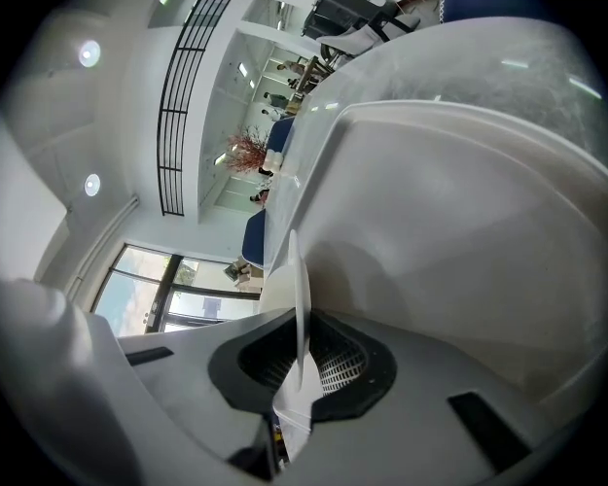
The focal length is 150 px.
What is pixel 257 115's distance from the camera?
14.063 ft

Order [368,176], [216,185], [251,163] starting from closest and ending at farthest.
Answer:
[368,176] → [251,163] → [216,185]

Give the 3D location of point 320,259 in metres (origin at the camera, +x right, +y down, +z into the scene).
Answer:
(0.019, 0.018, 0.165)

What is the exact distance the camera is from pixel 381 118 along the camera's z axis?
94 mm

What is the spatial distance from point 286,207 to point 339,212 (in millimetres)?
256

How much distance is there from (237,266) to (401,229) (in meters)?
3.574

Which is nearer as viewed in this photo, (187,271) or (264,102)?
(187,271)

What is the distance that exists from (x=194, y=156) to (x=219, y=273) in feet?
10.217

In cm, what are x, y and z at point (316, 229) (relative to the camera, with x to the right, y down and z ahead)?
(1.6, -1.6, 18.2)

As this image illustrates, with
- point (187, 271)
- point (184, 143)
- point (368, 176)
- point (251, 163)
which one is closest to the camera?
point (368, 176)

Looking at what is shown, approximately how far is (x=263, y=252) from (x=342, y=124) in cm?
61.3

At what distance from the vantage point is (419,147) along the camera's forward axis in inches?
2.70

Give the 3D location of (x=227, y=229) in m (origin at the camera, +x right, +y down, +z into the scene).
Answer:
(-2.466, -0.409, 4.413)

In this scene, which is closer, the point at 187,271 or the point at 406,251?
the point at 406,251

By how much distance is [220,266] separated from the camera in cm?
378.1

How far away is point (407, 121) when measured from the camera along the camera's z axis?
73mm

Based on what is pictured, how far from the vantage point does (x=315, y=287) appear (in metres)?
0.163

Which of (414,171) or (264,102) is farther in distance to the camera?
(264,102)

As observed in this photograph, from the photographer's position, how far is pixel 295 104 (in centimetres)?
352.5

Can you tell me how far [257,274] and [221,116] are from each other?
428.7 cm

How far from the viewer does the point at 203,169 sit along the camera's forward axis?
11.106 ft

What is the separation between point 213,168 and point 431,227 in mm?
5507

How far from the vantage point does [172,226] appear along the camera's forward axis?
3.569m
